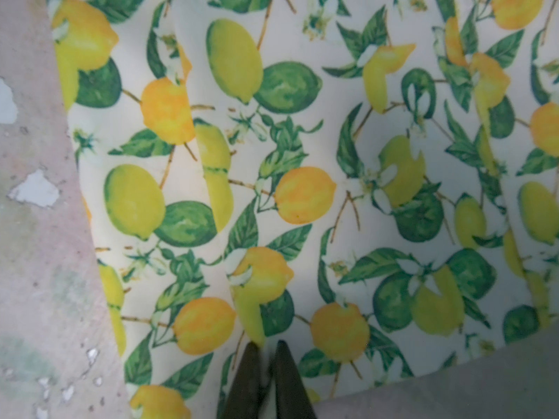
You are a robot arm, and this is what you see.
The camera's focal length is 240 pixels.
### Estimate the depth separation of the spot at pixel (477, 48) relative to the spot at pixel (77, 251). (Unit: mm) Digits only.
33

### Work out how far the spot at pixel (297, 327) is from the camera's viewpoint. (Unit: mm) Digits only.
98

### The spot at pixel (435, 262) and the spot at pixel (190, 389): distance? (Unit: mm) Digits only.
116

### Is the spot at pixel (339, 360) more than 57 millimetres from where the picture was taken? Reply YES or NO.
YES.

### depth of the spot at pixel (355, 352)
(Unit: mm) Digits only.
102

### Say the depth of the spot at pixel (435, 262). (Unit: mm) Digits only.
111

